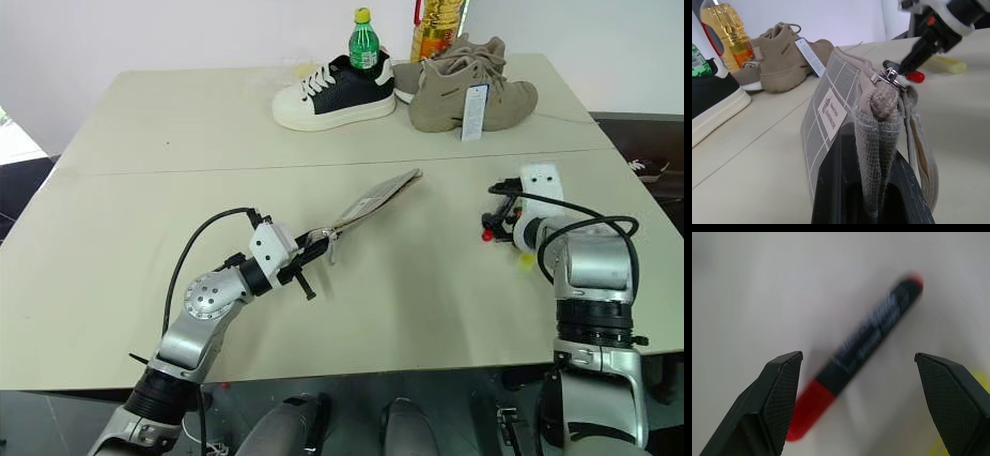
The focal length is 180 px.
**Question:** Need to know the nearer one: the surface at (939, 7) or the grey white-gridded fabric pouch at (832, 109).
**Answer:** That would be the grey white-gridded fabric pouch at (832, 109).

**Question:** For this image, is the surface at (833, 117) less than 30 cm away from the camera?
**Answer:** yes

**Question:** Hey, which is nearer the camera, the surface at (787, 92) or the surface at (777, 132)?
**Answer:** The surface at (777, 132) is nearer.

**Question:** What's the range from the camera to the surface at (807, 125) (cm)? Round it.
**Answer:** Depth: 22 cm.

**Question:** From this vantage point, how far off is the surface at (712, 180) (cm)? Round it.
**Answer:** Approximately 23 cm.

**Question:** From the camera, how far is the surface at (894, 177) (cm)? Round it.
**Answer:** Estimated at 6 cm.

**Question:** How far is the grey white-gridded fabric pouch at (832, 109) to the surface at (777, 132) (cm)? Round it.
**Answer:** 16 cm or so.

